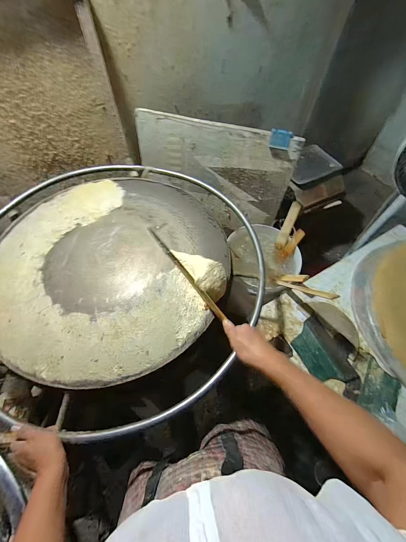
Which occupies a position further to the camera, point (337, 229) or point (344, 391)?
point (337, 229)

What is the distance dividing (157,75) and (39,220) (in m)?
0.650

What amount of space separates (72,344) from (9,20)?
797 millimetres

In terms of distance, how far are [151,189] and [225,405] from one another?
102.5 centimetres

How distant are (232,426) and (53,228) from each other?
0.745m

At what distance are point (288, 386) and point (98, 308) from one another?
1.440ft

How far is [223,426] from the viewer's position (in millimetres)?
663

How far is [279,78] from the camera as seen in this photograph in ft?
3.872

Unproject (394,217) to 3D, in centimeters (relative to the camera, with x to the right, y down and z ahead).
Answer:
(79.6, -22.2, 103.5)

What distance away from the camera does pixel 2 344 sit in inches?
20.91

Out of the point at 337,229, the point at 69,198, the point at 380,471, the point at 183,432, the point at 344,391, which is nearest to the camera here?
the point at 380,471

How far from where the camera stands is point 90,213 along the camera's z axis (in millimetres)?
745

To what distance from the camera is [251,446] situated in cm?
55.3

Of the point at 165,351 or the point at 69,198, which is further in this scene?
the point at 69,198

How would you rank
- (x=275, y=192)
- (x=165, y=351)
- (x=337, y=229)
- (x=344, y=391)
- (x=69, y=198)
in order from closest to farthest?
(x=165, y=351) < (x=344, y=391) < (x=69, y=198) < (x=275, y=192) < (x=337, y=229)

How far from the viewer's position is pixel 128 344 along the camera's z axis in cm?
54.7

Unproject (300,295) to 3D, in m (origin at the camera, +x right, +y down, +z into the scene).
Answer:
(0.341, 0.086, 0.868)

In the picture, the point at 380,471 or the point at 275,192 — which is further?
the point at 275,192

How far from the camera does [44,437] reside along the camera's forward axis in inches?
17.77

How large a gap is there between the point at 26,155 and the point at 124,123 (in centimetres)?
35.0

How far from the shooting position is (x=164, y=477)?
1.376ft

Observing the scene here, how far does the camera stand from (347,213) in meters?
1.866

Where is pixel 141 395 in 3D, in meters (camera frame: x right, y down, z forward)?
(-0.251, 0.504, 1.002)
